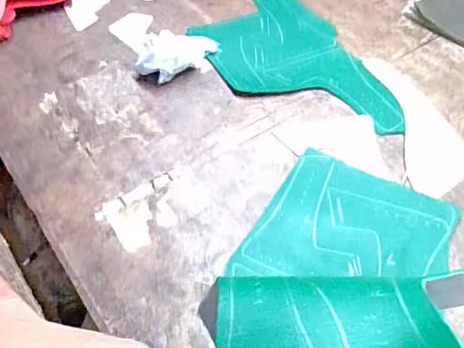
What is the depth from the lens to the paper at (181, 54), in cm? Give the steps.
Edge pixels: (139, 51), (216, 50)
Actual size parallel to the image plane ≈ 9.1 cm
Apparent size = √((216 - 139)² + (51 - 50)²) = 77 px
Focal length ≈ 490 px
Depth = focal length × actual size / apparent size = 490 × 9.1 / 77 = 57.9 cm
